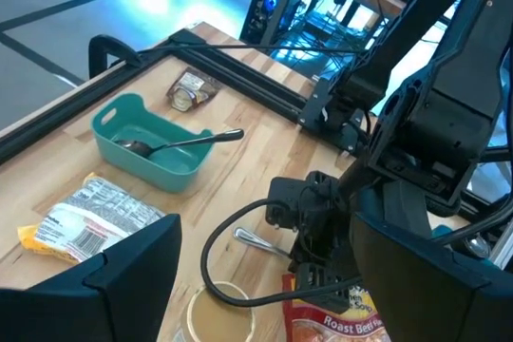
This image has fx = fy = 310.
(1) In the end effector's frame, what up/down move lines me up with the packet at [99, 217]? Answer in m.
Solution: 0.103 m down
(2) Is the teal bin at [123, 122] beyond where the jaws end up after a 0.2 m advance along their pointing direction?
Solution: yes
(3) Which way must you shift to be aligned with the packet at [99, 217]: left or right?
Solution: left
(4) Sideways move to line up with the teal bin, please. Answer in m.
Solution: 0.193 m to the left
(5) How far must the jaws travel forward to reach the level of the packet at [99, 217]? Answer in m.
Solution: 0.202 m
